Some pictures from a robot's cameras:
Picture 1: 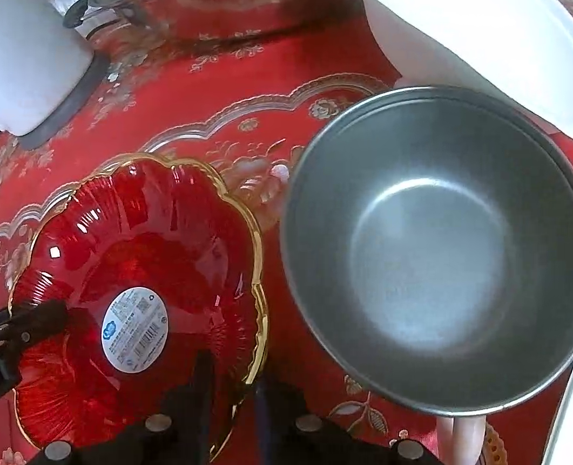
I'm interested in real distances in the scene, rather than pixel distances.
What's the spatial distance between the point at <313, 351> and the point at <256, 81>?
0.159 m.
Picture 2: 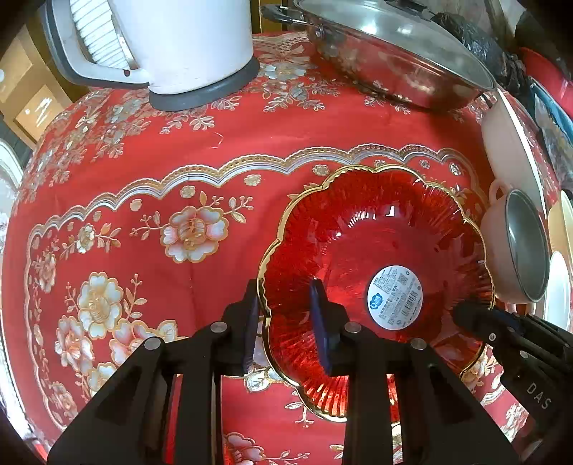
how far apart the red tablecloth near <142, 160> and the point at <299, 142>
0.141 m.
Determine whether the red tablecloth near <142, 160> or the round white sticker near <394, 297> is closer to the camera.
The round white sticker.
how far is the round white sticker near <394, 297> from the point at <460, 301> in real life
0.055 m.
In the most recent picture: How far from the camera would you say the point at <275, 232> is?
0.143 m.
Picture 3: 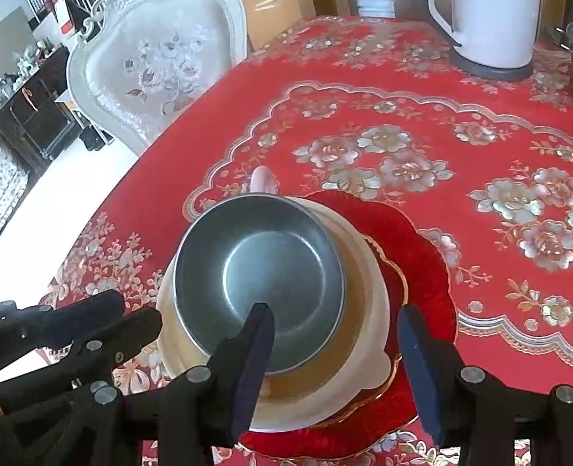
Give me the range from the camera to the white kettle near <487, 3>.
0.287 m.
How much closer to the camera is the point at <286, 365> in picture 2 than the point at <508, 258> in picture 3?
0.138 m.
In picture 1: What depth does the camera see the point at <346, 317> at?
0.111 m.
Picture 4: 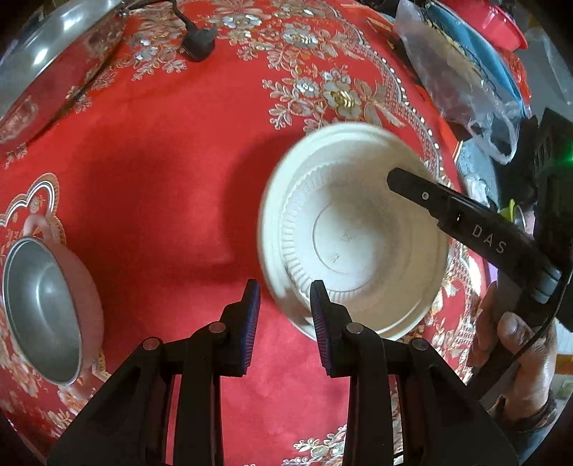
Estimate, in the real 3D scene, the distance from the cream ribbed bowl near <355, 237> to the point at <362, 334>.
0.108 m.
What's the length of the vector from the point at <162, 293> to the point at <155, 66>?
0.210 m.
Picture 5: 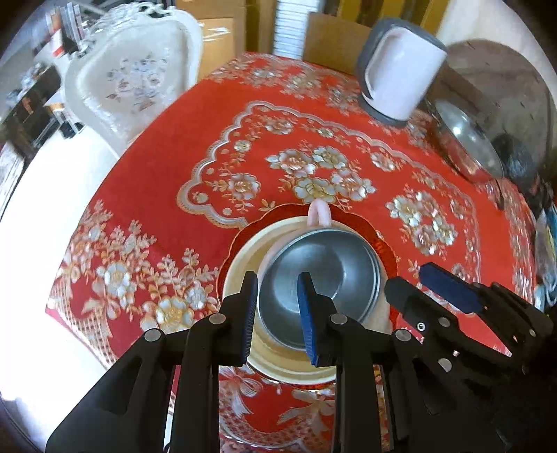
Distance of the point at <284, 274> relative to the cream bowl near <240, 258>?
0.039 m.
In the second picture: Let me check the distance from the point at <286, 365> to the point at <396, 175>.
0.128 m.
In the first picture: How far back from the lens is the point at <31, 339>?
0.123 m.
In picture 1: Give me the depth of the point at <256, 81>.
0.193 m.
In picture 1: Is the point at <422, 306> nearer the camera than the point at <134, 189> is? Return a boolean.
True
